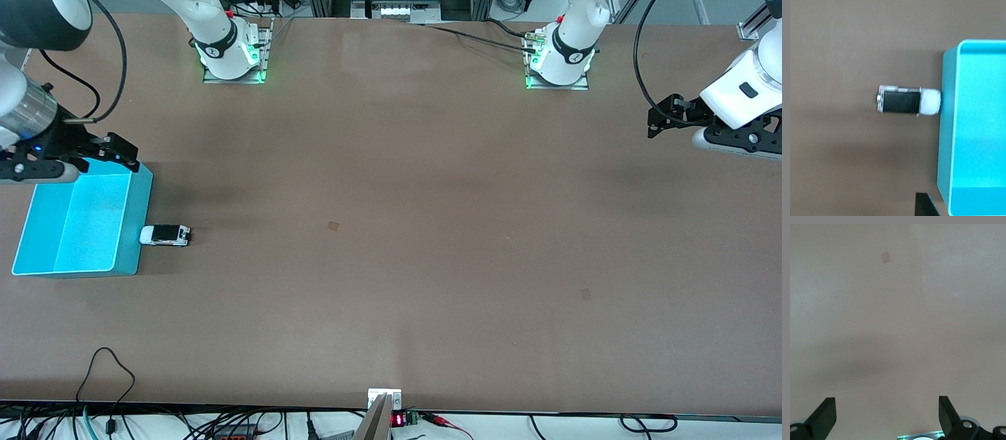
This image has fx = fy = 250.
Prompt: Is the spot at <930, 169> or is the spot at <833, 41> the farther one from the camera?
Response: spot at <930, 169>

Prompt: What's the distance to the bin near <946, 121> from the camera position, in m? Round it. Digits only.
Response: 0.49

Prompt: Please report the distance between the lens and the spot at <969, 144>. (in m) Round it. Digits only.
Response: 0.56

Prompt: Give me the depth of the spot at <820, 145>. (in m) Round it. Digits only.
Response: 0.51

